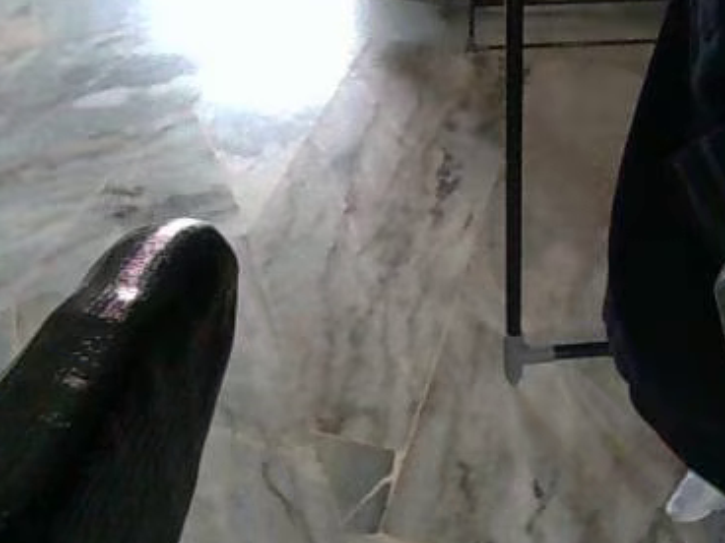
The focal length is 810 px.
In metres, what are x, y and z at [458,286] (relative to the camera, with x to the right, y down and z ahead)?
(0.128, 0.019, 1.057)

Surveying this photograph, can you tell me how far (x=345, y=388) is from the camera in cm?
96.4

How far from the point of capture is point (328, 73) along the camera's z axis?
138.1 cm

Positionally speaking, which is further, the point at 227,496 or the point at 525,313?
the point at 525,313

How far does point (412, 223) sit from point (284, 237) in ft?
0.59

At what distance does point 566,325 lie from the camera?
1005mm

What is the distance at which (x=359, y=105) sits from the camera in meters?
1.32

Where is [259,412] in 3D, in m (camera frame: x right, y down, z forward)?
(-0.115, 0.160, 0.948)

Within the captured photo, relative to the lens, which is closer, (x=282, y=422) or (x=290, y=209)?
(x=282, y=422)

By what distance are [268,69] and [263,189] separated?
303 mm

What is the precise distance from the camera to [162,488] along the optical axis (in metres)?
0.08

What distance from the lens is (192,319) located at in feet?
0.27

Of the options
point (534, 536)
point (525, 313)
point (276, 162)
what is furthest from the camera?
point (276, 162)

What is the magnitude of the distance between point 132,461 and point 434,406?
88.7 centimetres

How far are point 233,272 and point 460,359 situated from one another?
899 mm

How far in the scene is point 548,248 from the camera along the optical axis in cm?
108.7

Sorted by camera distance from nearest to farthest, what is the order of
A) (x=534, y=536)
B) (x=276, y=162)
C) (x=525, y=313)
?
(x=534, y=536) → (x=525, y=313) → (x=276, y=162)

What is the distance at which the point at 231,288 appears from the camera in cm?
10.0

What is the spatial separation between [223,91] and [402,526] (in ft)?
2.67

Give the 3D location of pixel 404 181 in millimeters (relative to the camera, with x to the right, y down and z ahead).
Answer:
(66, -134, 1196)

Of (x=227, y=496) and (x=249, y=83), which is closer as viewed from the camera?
(x=227, y=496)

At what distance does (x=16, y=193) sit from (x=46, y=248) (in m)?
0.13

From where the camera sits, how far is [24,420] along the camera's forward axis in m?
0.07
